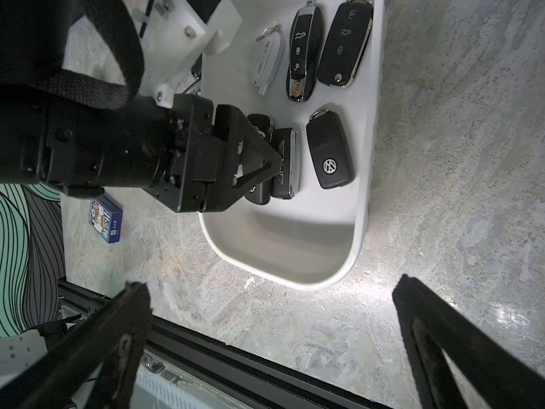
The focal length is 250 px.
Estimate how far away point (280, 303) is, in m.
0.275
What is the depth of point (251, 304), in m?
0.297
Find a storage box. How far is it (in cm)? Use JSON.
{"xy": [104, 212], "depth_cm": 46.1}
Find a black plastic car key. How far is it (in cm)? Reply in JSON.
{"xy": [308, 22], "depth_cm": 23.8}
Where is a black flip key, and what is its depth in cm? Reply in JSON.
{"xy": [328, 145], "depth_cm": 23.5}
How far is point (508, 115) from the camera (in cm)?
17.7
